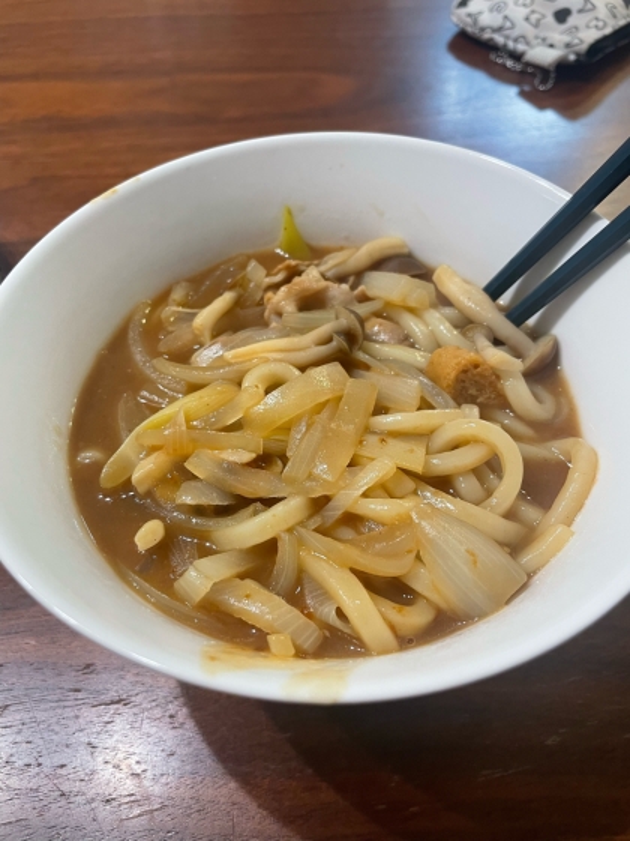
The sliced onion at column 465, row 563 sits 239 millimeters from the camera.
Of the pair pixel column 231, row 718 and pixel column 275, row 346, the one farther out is pixel column 275, row 346.
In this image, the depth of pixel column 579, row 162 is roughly 390 millimeters.
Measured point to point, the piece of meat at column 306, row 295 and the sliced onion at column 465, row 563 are 109 millimeters apart.
